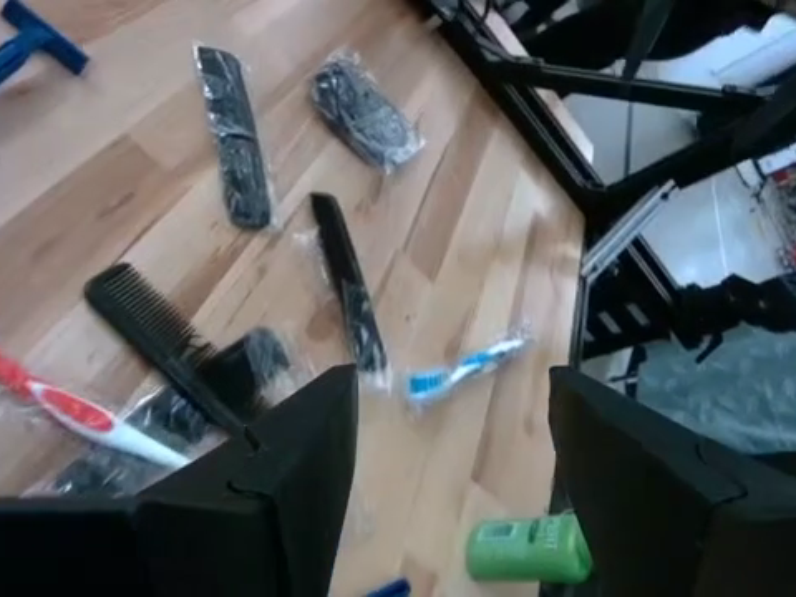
### If I nudge the bagged black comb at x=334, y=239 away from the green bottle at x=529, y=549, which way does it travel in the photo, left or right? Format: JSON
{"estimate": "left"}

### If I want to set a napkin beside the green bottle at x=529, y=549 on the side away from the bagged black comb, which side of the green bottle at x=529, y=549 is that in the image, left or right? Format: JSON
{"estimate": "right"}

